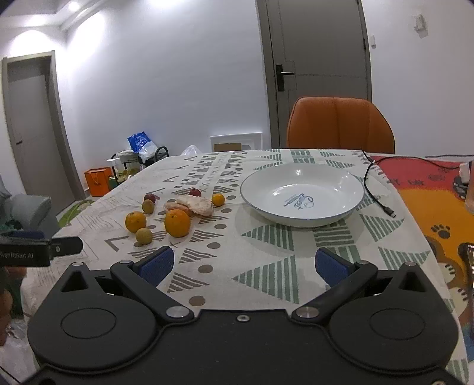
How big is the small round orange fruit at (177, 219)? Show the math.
Physical span ≈ 4.4 cm
Opposite edges: (177, 209), (177, 237)
Span in the image = 237 − 209 = 28 px
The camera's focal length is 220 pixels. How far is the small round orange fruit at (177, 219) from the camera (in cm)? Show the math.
Depth = focal length × physical span ÷ span in the image = 220 × 4.4 ÷ 28 = 34.6 cm
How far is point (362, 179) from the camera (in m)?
0.446
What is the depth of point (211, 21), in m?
1.473
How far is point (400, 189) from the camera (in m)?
0.397
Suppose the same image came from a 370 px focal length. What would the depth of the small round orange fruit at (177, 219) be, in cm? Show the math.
Depth = focal length × physical span ÷ span in the image = 370 × 4.4 ÷ 28 = 58.1 cm
